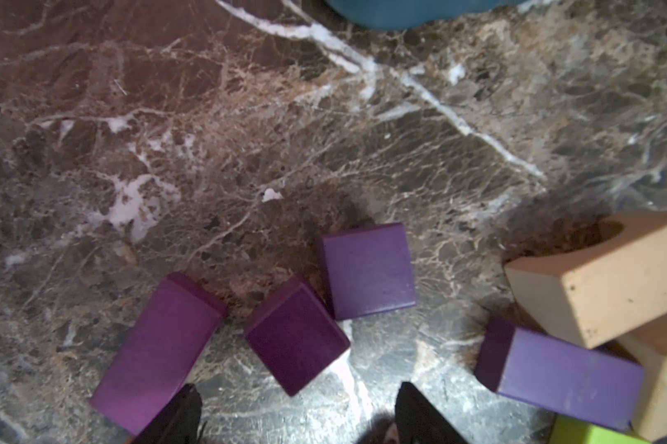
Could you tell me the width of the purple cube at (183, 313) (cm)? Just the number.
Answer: 2.8
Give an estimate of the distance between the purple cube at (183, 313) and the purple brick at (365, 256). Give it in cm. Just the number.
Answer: 7.5
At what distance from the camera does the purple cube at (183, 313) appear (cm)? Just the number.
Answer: 11.3
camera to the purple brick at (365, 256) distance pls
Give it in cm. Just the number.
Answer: 10.0
